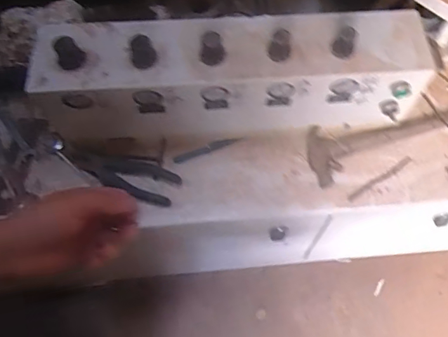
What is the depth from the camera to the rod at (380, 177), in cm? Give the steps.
Edges: (347, 200), (411, 158)
True span parallel to the image plane ≈ 13.6 cm
Span in pixels = √((411 − 347)² + (200 − 158)²) = 77 px
Focal length ≈ 440 px
Distance from the camera = focal length × true span / span in pixels = 440 × 13.6 / 77 = 77.7 cm
